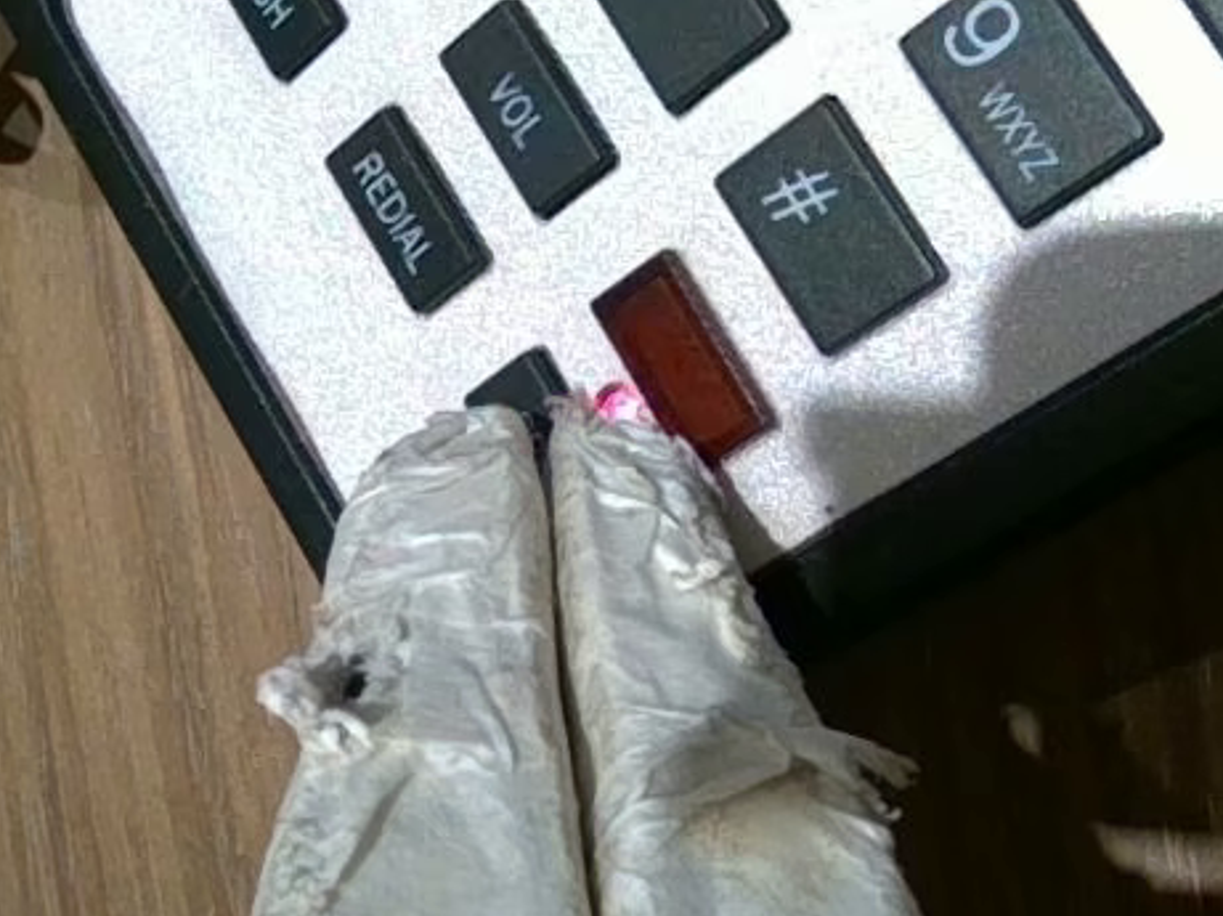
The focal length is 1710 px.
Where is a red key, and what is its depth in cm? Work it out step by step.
Position in the image: (683, 354)
Edges: (630, 275), (735, 450)
Span in pixels = √((735 - 630)² + (450 - 275)²) = 204 px
True span ≈ 1.5 cm
Depth = focal length · true span / span in pixels = 1710 · 1.5 / 204 = 12.6 cm
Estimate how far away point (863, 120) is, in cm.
11.3
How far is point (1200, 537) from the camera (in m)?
0.141
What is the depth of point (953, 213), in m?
0.111
